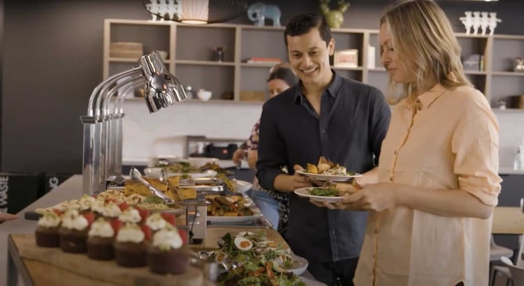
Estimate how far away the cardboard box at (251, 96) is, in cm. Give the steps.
Endpoints: (239, 95), (266, 96)
Actual size ≈ 27.9 cm
Apparent size = √((266 − 239)² + (96 − 95)²) = 27 px
Focal length ≈ 730 px
Depth = focal length × actual size ÷ apparent size = 730 × 27.9 ÷ 27 = 754.3 cm
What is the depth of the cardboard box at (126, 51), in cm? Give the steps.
Endpoints: (109, 49), (143, 50)
Actual size ≈ 34.0 cm
Apparent size = √((143 − 109)² + (50 − 49)²) = 34 px
Depth = focal length × actual size ÷ apparent size = 730 × 34.0 ÷ 34 = 730.0 cm
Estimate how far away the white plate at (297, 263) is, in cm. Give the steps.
Endpoints: (292, 259), (308, 265)
Actual size ≈ 4.9 cm
Apparent size = √((308 − 292)² + (265 − 259)²) = 17 px
Depth = focal length × actual size ÷ apparent size = 730 × 4.9 ÷ 17 = 210.4 cm
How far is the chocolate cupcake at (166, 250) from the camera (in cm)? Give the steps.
Endpoints: (168, 226), (168, 274)
Actual size ≈ 8.0 cm
Apparent size = 274 − 226 = 48 px
Depth = focal length × actual size ÷ apparent size = 730 × 8.0 ÷ 48 = 121.7 cm
